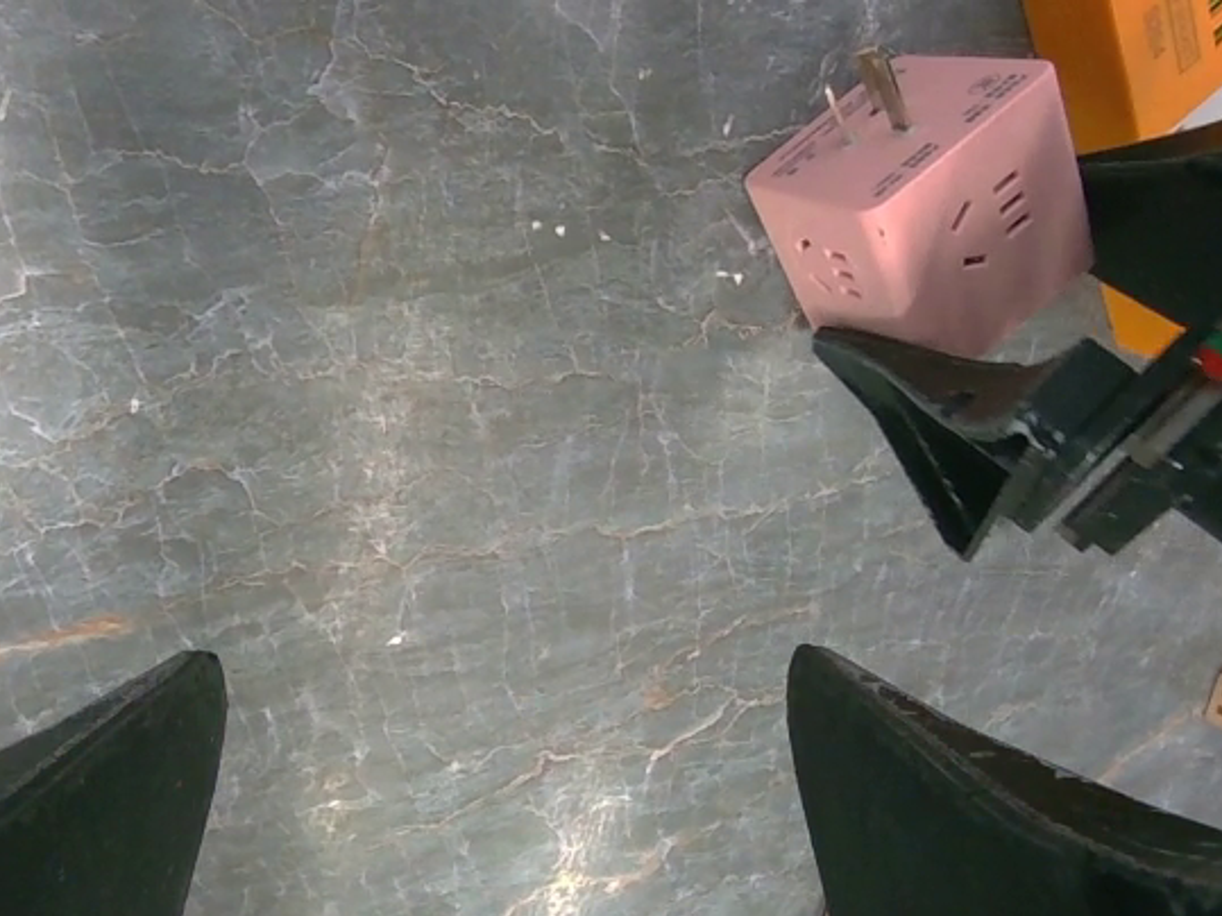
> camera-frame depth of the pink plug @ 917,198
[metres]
0.234m
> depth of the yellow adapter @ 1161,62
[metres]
0.277m
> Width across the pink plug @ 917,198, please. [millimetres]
86mm
